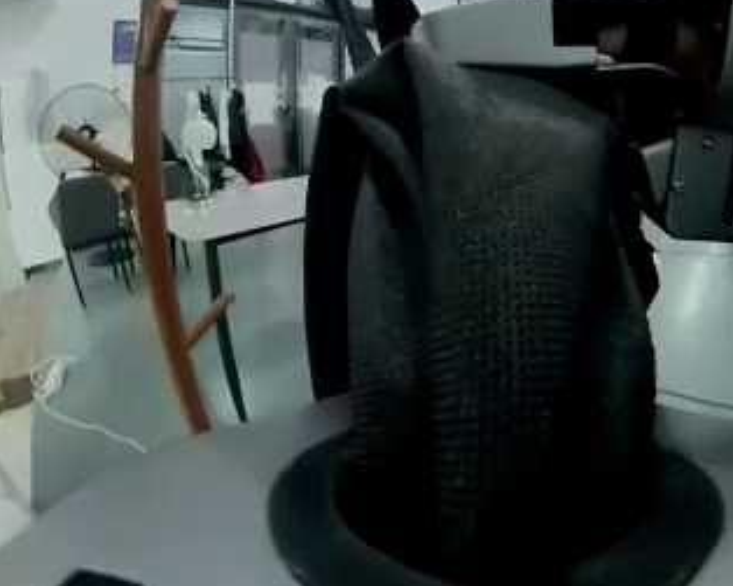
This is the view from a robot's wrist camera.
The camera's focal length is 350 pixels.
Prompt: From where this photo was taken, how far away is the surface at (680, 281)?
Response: 1922 mm.

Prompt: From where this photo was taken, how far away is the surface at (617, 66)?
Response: 90 mm.

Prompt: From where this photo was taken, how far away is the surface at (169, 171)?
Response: 2236 mm.

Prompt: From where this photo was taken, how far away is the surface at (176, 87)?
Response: 3644 mm.

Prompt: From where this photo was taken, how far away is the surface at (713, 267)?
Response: 1952 mm.

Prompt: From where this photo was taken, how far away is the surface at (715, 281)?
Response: 1791 mm.

